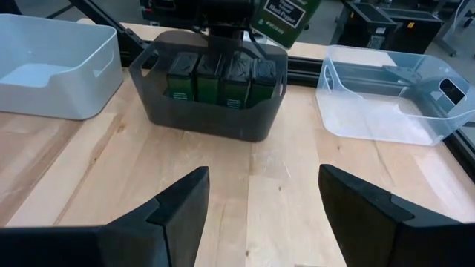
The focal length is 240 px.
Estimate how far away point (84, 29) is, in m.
0.36
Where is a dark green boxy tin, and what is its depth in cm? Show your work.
Pixel: (180, 78)
Opposite edges: (167, 74), (193, 77)
Apparent size = sqrt((193 - 167)**2 + (77 - 74)**2) = 26 px
Actual size ~ 3.1 cm
Depth = focal length * actual size / apparent size = 240 * 3.1 / 26 = 28.6 cm
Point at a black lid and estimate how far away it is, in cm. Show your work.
Pixel: (264, 75)
Opposite edges: (252, 72), (275, 72)
Apparent size = 275 - 252 = 23 px
Actual size ~ 3.0 cm
Depth = focal length * actual size / apparent size = 240 * 3.0 / 23 = 31.3 cm
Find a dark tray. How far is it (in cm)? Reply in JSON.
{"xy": [243, 124], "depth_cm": 30.9}
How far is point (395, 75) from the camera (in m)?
0.45
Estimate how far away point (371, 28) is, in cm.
172.2
